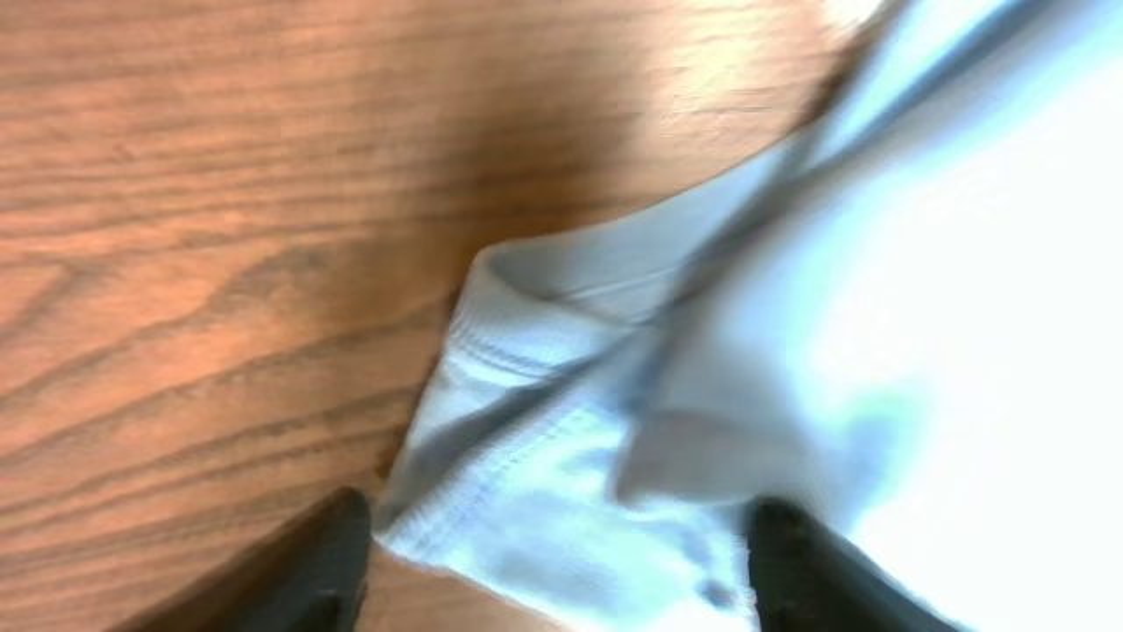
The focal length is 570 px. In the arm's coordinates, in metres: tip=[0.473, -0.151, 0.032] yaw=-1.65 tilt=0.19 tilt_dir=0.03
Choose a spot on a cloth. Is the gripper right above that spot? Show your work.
Cloth: at (825, 339)
Going straight down, the gripper lands at: (562, 430)
Offset right in the picture ~ 0.056 m
Offset up in the picture ~ 0.022 m
Picture right, in the arm's axes = (cos(yaw), sin(yaw)) = (cos(-1.65), sin(-1.65)) = (-0.079, -0.997)
Picture up, in the arm's axes = (-sin(yaw), cos(yaw)) = (0.997, -0.079)
Move = offset right * picture right + offset up * picture up = 0.056 * (-0.079, -0.997) + 0.022 * (0.997, -0.079) = (0.018, -0.058) m
Target = tip + move = (0.473, -0.151) + (0.018, -0.058) = (0.491, -0.209) m
Length of the move = sqrt(0.018**2 + (-0.058)**2) = 0.061 m
Lined up (within 0.02 m)? 0.061 >= 0.02, so no
